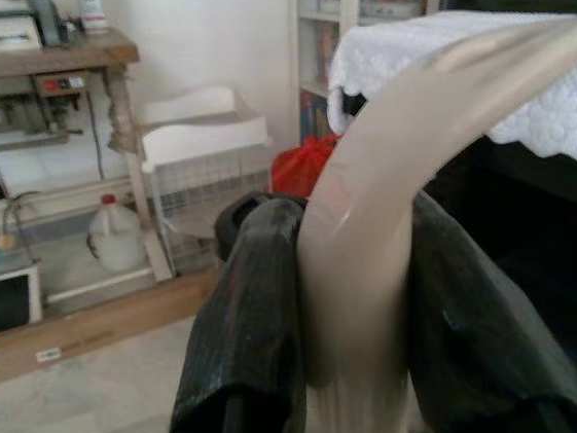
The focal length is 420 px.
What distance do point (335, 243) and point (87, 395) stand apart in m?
1.05

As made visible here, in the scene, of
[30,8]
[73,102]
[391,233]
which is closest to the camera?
[391,233]

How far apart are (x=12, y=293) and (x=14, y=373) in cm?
22.6

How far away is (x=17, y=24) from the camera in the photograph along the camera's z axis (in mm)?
854

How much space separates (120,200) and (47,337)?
0.49 metres

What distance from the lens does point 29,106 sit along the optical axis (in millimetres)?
1012

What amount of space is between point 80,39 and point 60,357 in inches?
29.89

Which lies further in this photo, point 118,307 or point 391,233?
point 118,307

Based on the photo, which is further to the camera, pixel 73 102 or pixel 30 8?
pixel 73 102

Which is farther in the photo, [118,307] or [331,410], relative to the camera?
[118,307]

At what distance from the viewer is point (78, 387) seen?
937 mm

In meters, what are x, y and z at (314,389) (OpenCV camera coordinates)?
(0.005, 0.032, 0.078)

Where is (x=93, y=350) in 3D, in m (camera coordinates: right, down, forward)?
(-0.481, 0.328, 1.015)

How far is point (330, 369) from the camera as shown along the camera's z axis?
0.07m

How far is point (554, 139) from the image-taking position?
50.7 cm

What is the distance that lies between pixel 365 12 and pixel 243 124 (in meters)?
0.59

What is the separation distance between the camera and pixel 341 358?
0.233 ft

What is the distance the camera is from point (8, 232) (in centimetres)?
116.4

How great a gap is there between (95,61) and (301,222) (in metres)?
0.94

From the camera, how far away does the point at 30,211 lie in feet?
3.96

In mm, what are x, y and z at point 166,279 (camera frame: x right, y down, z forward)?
(-341, 173, 1149)

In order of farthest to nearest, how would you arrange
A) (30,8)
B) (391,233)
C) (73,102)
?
(73,102) > (30,8) > (391,233)

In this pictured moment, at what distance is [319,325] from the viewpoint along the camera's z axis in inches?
2.73
